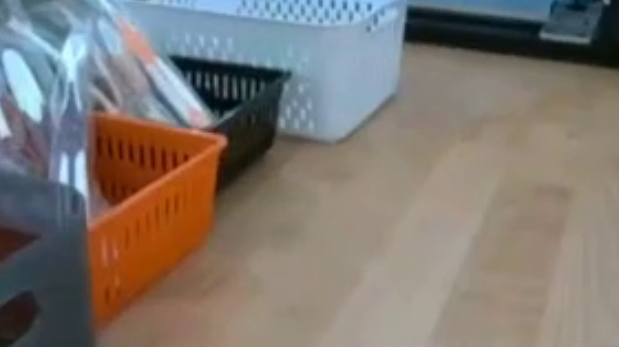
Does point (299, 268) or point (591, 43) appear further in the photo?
point (591, 43)

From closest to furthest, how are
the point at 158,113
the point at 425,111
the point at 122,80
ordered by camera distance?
1. the point at 158,113
2. the point at 122,80
3. the point at 425,111

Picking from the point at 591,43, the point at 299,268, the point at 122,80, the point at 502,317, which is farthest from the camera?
the point at 591,43

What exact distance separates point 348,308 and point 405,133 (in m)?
0.220

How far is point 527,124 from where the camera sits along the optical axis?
539mm

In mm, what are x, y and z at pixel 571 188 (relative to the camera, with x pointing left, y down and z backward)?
(-168, 9, -441)

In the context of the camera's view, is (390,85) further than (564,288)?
Yes

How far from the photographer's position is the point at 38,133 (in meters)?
0.401

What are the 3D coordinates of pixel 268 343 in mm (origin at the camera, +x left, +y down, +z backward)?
(17, 75, -319)

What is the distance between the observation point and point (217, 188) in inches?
17.91

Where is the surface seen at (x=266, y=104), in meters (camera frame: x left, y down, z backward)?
(0.025, -0.042, -0.475)

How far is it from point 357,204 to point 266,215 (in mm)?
53

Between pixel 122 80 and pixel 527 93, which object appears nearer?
pixel 122 80

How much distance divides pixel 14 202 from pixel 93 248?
3.6 centimetres

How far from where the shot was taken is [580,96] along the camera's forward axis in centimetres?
59.2

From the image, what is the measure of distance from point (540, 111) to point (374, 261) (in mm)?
259

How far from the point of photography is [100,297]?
0.333 metres

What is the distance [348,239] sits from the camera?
15.70 inches

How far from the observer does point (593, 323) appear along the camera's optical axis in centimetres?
31.6

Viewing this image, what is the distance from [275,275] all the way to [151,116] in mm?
142

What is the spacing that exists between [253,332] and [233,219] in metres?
0.108

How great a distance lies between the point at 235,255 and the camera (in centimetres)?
39.0

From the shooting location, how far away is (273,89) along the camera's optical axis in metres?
0.475
